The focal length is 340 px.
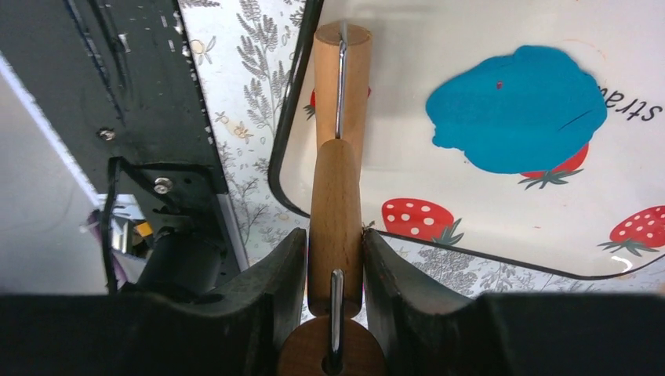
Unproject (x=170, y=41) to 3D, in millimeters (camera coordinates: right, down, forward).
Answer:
(-100, -91, 203)

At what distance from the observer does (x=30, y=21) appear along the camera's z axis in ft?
0.64

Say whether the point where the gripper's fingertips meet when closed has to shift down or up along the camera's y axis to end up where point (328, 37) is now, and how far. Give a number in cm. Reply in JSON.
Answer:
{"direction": "up", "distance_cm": 9.5}

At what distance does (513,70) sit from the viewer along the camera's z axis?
0.20 metres

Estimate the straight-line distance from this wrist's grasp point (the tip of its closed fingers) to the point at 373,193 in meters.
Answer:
0.14

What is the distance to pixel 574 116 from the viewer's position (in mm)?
221

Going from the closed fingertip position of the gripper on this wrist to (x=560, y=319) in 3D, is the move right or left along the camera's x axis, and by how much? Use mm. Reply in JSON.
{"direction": "right", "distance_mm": 22}

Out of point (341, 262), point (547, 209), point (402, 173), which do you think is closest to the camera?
point (341, 262)

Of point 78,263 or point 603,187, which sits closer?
point 603,187

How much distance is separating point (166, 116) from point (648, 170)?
1.171 ft

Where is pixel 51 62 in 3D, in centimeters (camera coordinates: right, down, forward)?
(-18.1, -8.3, 21.3)

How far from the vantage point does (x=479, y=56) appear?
0.20 metres

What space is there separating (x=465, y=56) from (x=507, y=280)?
0.28 m

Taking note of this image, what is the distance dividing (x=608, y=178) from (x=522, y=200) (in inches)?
2.43

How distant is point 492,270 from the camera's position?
1.186 feet

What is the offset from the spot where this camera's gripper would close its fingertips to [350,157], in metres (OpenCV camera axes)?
(0.008, -0.035, 0.018)

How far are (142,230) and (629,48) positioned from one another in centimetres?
41.0

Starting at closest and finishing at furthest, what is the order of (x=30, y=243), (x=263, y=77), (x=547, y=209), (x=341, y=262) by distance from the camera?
(x=341, y=262) → (x=263, y=77) → (x=547, y=209) → (x=30, y=243)

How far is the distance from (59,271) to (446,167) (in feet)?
1.49

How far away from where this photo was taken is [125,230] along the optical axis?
1.120 feet

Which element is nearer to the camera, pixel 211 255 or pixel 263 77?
pixel 263 77

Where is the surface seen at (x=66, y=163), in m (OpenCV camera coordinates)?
(-0.221, -0.024, 0.275)

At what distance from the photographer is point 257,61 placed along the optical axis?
0.688ft

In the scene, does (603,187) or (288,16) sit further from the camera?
(603,187)

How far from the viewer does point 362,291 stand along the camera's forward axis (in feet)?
0.42

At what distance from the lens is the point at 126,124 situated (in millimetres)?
246

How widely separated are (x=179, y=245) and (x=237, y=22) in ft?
0.64
